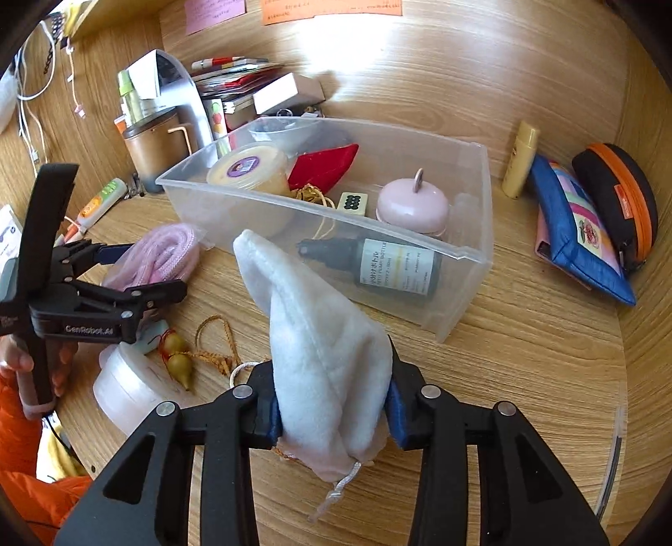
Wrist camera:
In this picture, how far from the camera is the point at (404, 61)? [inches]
9.3 inches.
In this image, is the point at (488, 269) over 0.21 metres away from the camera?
No.
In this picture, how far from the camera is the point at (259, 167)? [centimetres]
17.9 centimetres.
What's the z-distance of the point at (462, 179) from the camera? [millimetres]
216 millimetres.
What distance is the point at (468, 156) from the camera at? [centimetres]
19.6 centimetres.
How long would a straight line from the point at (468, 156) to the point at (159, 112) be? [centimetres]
40.7 centimetres.
